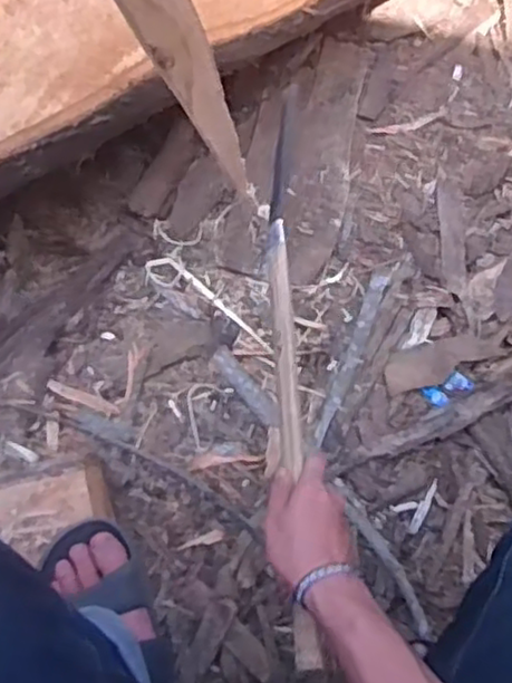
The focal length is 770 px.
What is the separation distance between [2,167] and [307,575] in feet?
1.660

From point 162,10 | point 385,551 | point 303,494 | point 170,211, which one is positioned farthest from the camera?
point 170,211

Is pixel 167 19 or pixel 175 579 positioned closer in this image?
pixel 167 19

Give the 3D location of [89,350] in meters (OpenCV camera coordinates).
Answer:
(-0.215, 0.013, 1.007)

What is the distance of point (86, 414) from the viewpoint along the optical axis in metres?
0.982

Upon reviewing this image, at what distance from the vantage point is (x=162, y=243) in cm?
104.9

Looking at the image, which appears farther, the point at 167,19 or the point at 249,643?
the point at 249,643

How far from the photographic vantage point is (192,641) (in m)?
0.940

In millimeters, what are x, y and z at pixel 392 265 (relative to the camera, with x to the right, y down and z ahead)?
(182, -102, 1026)

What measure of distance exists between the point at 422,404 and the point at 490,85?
46.9 cm

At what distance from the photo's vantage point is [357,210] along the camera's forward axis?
104.0 centimetres

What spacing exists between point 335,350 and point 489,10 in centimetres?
54.6

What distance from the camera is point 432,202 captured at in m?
1.038

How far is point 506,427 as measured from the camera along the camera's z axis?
95.1cm

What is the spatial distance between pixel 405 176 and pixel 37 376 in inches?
21.74

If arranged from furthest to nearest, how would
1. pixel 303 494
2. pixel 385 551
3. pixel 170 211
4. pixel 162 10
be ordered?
1. pixel 170 211
2. pixel 385 551
3. pixel 303 494
4. pixel 162 10

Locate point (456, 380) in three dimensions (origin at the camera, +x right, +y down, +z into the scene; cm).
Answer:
(25.7, 4.9, 97.4)

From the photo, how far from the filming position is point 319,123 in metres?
1.066

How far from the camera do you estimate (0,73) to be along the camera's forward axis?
0.763m

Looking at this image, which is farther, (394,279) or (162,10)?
(394,279)

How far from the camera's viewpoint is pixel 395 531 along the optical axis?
967 mm

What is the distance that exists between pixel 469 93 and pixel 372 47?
151 millimetres

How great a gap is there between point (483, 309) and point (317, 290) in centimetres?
22.2
